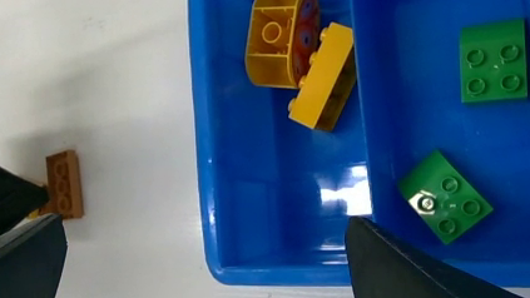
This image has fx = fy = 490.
If you compare the yellow lego at x=285, y=18 and the brown lego at x=65, y=202, the one nearest the gripper jaws is the yellow lego.
For the fingertips to be even with the green lego at x=435, y=189, the arm must advance 8.5cm.
To line up with the green lego at x=435, y=189, the gripper must shift right.
